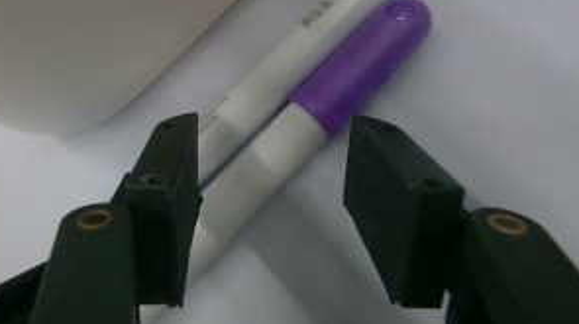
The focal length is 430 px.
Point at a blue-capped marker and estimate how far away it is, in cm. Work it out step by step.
Pixel: (256, 97)
Opposite edges: (273, 49), (302, 78)
Size in pixels = √((302 - 273)² + (78 - 49)²) = 41 px
Real size ≈ 1.2 cm
Depth = focal length × real size / size in pixels = 430 × 1.2 / 41 = 12.6 cm
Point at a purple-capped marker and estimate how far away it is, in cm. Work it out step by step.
Pixel: (354, 71)
Opposite edges: (311, 115), (419, 3)
Size in pixels = √((419 - 311)² + (115 - 3)²) = 156 px
Real size ≈ 4.6 cm
Depth = focal length × real size / size in pixels = 430 × 4.6 / 156 = 12.7 cm
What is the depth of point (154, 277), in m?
0.072
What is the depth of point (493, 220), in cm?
6.6
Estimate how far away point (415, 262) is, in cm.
7.1
